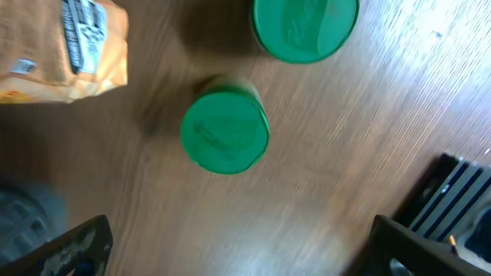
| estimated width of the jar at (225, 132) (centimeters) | 6.6 |
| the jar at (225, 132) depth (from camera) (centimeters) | 18.3 |
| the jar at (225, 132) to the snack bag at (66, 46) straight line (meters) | 0.121 |
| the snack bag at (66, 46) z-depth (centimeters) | 16.5 |
